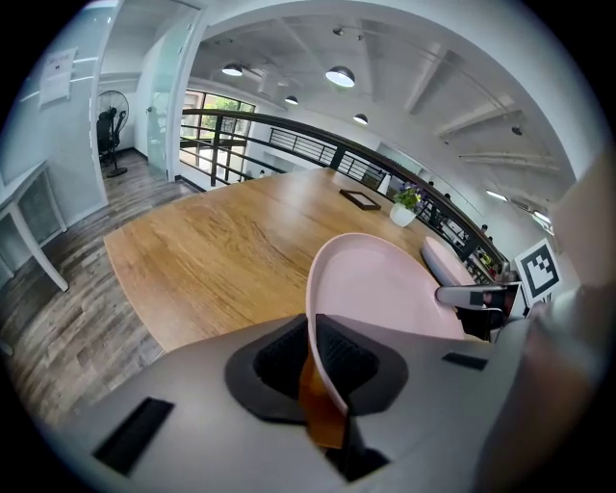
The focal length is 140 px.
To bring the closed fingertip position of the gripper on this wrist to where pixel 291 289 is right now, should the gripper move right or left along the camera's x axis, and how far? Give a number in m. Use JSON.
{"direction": "left", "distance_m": 0.026}

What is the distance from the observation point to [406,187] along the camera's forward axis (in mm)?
412

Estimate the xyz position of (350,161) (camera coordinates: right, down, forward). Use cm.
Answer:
(172.8, -343.7, 532.6)

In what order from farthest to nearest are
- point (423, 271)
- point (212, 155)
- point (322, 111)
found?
point (322, 111), point (212, 155), point (423, 271)

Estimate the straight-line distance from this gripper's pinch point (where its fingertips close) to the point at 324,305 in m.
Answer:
0.03

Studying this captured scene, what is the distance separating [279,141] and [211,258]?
24.013ft

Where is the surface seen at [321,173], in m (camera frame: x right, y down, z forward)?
(0.061, -0.329, 0.626)

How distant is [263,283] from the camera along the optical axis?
0.458 feet

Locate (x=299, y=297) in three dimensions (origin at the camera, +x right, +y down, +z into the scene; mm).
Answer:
(-9, 53, 143)

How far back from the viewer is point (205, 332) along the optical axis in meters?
0.09

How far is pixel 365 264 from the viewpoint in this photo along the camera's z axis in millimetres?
194

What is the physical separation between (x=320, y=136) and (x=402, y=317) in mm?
1112

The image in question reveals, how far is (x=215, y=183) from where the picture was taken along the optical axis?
149.9cm

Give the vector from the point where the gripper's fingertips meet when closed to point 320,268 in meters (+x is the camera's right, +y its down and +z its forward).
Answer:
(0.005, -0.028, 0.043)

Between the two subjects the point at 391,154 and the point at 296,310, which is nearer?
the point at 296,310

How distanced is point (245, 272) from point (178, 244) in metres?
0.09

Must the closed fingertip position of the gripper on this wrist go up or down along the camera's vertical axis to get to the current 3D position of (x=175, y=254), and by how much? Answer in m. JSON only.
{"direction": "up", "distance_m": 0.043}

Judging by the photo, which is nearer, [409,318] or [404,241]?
[409,318]

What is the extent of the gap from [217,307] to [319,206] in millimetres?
283

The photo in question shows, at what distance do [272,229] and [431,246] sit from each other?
1.340ft

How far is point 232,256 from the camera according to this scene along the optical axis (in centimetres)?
14.8

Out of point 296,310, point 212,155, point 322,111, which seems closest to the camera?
point 296,310

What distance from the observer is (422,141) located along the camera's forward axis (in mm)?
3721

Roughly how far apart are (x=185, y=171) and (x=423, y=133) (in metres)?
6.78

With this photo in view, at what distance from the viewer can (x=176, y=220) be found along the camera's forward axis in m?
0.15

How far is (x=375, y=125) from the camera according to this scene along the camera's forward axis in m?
4.14

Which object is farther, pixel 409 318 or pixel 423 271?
pixel 423 271
